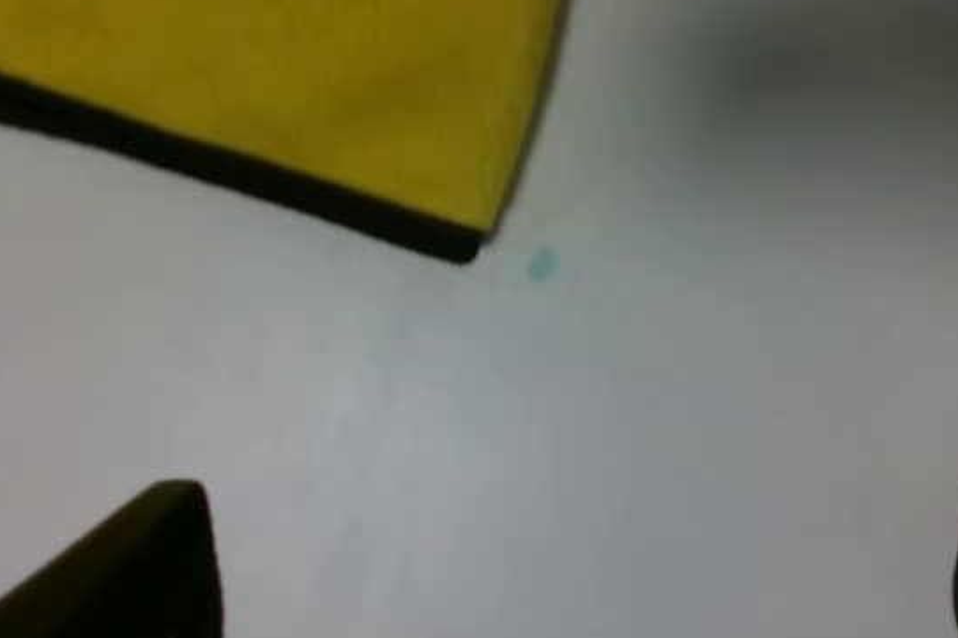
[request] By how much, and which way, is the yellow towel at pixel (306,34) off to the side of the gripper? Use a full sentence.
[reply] The left/right gap between the gripper fingers and the yellow towel at pixel (306,34) measures 5.7 centimetres left.
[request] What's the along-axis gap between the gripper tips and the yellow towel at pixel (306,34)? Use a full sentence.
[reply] The gripper's remaining advance to be level with the yellow towel at pixel (306,34) is 15.1 centimetres.
